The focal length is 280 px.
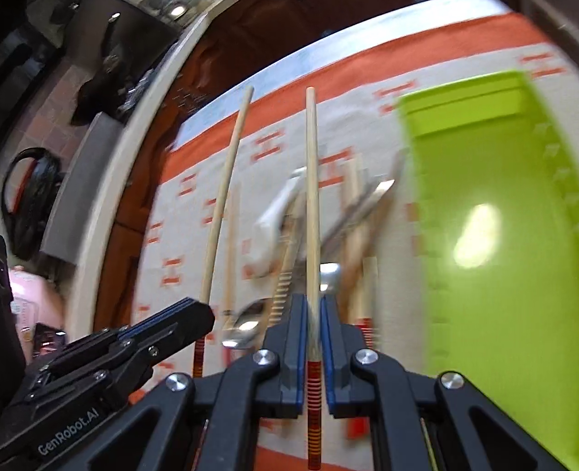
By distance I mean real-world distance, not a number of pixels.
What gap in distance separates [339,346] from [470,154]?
19.3 centimetres

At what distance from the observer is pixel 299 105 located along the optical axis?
1.117 ft

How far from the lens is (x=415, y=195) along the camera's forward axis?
0.208m

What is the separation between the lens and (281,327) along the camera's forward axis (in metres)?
0.103

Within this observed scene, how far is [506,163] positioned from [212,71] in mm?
902

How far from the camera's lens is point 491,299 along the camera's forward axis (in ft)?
0.482

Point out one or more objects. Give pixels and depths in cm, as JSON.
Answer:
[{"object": "green tray", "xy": [517, 234], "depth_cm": 14.7}]

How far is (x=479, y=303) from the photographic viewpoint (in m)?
0.151

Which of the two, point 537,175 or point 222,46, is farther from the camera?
point 222,46

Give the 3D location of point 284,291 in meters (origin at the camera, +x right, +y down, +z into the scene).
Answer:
(-0.005, 0.049, 0.242)

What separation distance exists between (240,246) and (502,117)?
0.296 meters

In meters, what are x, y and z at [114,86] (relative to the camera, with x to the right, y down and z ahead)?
(-0.558, -0.453, 0.652)

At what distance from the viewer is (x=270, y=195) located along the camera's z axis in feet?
1.015

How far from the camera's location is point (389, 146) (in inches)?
9.40

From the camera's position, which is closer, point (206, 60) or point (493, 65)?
point (493, 65)

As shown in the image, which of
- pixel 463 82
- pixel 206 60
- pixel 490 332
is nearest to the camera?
pixel 490 332

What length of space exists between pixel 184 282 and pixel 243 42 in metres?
0.956

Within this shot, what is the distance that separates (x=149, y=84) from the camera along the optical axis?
25.51 inches
